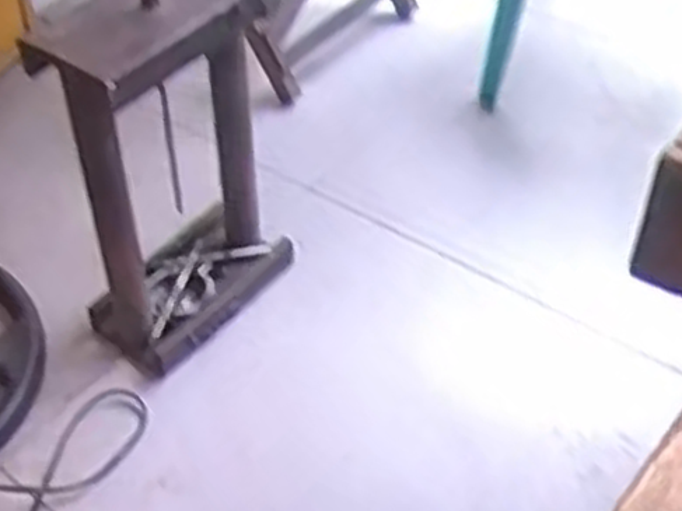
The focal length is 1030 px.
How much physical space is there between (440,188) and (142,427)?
1.923 feet

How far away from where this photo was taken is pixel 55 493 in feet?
3.816

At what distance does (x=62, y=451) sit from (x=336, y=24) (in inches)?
32.63

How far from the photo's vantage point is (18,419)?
122.4 cm

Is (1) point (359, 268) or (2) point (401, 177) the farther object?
(2) point (401, 177)

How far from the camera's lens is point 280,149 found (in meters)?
1.540

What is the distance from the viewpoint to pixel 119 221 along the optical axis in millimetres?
1176

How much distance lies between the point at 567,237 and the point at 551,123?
0.226 meters

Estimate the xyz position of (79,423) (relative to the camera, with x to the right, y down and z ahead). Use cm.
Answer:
(-31.8, 20.4, 123.0)

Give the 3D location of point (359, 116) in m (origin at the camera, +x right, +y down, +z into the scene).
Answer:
(0.027, -0.215, 1.616)

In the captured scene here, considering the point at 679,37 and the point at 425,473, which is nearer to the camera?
the point at 425,473

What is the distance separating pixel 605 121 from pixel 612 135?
0.039 meters

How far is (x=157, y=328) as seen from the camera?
1292mm

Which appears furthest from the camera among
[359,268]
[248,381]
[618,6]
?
[618,6]

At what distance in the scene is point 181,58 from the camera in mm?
1021

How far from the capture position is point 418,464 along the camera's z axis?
1.156m

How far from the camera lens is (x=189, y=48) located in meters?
1.028

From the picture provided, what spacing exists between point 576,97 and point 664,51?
0.314m

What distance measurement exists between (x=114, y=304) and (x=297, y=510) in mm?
338

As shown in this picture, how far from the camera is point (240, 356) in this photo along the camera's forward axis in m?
1.280

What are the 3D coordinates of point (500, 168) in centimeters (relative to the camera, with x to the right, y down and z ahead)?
(23.5, -12.9, 157.1)

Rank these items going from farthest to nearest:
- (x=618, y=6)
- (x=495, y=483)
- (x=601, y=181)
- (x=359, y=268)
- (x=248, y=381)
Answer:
(x=618, y=6), (x=601, y=181), (x=359, y=268), (x=248, y=381), (x=495, y=483)

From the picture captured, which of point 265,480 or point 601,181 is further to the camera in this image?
point 601,181
